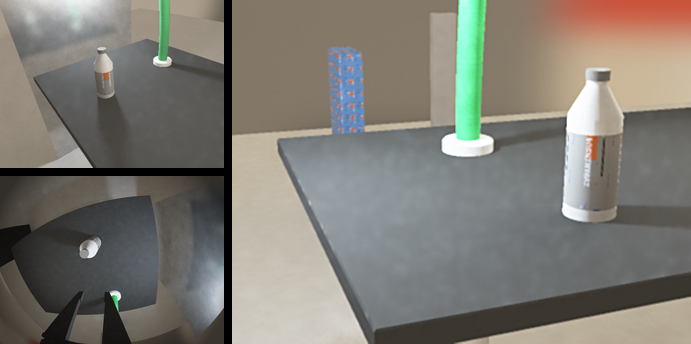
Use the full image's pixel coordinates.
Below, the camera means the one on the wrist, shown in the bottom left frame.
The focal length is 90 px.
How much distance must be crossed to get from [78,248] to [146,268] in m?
0.409

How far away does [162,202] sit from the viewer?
499 millimetres

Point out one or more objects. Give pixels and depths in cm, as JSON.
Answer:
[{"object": "bottle", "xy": [90, 247], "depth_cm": 30.7}]

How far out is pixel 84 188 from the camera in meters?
1.017

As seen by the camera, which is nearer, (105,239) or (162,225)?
(105,239)

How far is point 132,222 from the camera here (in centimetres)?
42.1

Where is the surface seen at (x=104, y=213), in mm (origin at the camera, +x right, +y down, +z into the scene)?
(-37, -227, 405)

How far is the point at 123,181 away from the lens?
3.214 feet

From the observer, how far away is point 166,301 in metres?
1.829

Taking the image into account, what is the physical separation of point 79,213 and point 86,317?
96.74 inches

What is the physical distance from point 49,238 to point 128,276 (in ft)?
1.754

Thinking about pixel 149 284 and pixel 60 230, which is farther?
pixel 149 284

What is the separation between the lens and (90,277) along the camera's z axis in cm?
53.5

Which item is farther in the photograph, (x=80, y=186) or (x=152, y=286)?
(x=80, y=186)

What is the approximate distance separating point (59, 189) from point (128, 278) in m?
1.629

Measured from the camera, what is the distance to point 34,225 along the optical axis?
3.847 feet

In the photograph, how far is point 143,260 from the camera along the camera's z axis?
0.495 meters

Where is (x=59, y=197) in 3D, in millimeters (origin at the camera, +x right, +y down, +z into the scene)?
(-829, -997, 1035)
